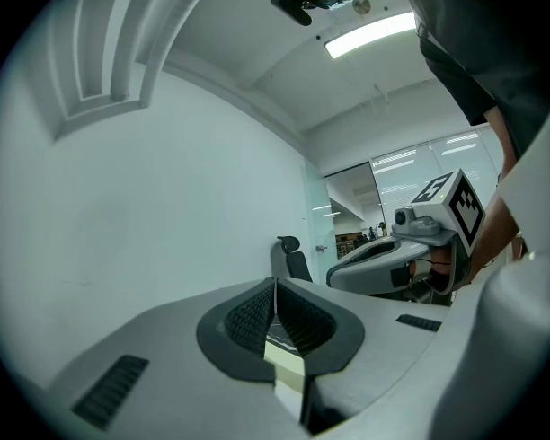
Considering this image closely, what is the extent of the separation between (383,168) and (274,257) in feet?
7.656

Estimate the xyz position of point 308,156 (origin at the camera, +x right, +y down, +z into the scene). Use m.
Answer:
(0.725, -1.352, 2.674)

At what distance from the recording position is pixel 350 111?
1.960m

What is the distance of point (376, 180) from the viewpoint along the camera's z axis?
2.018m

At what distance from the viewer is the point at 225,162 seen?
1.043 metres

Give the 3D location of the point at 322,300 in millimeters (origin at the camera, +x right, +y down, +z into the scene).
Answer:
(27, 46, 69)

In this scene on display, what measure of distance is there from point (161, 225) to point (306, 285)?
859 mm

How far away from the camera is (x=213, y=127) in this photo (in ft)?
3.230

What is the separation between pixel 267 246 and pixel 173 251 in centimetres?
78.4

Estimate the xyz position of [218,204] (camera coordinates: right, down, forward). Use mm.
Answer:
(-416, -115, 951)

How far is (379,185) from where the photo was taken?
1.997m

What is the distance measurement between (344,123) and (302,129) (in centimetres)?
88.5

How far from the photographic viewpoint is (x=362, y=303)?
0.059 meters

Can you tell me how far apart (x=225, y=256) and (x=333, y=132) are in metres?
2.898

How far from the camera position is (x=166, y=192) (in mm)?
675

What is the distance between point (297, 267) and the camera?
1188 mm

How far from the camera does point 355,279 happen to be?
4.72 inches

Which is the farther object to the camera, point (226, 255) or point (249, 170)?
point (249, 170)

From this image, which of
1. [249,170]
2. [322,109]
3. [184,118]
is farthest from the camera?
[322,109]

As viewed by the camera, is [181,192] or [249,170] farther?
[249,170]

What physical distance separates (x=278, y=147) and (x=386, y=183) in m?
1.943

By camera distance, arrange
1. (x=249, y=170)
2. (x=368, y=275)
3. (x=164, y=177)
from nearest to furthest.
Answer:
(x=368, y=275)
(x=164, y=177)
(x=249, y=170)
